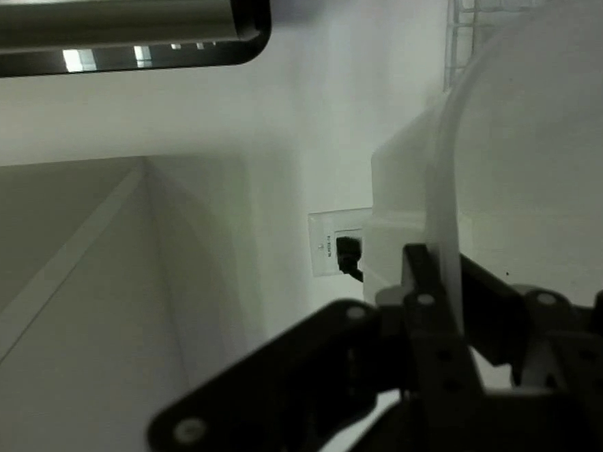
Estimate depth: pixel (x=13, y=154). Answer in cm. 47.8 cm
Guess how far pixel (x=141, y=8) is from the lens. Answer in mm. 276 mm
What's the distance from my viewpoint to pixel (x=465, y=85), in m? 0.148 m
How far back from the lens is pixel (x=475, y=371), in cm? 9.0 cm
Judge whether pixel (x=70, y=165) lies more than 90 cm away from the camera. nope
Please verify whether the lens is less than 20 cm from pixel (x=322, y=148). nope
